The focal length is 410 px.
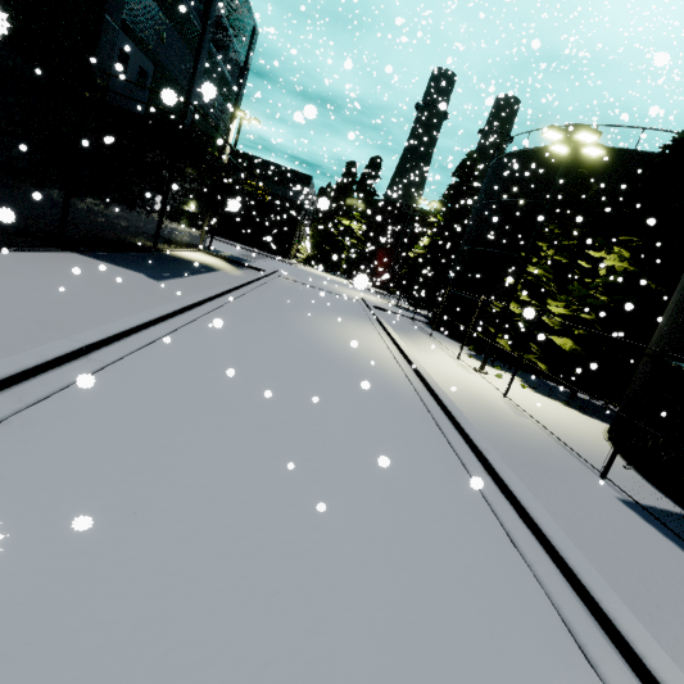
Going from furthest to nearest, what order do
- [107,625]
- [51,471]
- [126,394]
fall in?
1. [126,394]
2. [51,471]
3. [107,625]

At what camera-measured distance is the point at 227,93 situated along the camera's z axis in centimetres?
2614

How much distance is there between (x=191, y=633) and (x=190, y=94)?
927 inches

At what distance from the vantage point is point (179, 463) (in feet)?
16.3

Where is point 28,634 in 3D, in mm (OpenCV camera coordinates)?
(-2036, 1909, 2710)

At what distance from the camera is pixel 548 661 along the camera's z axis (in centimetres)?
380

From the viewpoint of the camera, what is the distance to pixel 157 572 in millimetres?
3435

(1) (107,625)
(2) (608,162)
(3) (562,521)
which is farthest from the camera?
(2) (608,162)

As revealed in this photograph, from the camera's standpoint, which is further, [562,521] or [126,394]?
[562,521]

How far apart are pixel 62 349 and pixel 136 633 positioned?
4821 mm

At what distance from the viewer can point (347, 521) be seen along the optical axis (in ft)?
16.1

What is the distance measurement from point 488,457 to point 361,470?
9.34 ft

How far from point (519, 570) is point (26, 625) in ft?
16.2

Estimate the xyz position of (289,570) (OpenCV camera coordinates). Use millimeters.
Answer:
(-494, 2175, 3909)

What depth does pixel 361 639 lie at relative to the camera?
3425mm

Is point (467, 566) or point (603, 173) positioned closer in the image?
point (467, 566)

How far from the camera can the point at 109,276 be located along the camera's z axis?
13.0m

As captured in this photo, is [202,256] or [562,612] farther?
[202,256]

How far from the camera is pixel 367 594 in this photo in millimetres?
3924

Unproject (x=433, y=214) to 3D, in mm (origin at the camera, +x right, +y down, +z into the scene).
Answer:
(12384, -17108, 55256)

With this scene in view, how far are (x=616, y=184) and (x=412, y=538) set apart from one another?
22.7 metres

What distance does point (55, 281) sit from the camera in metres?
10.5

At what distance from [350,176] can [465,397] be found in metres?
54.1
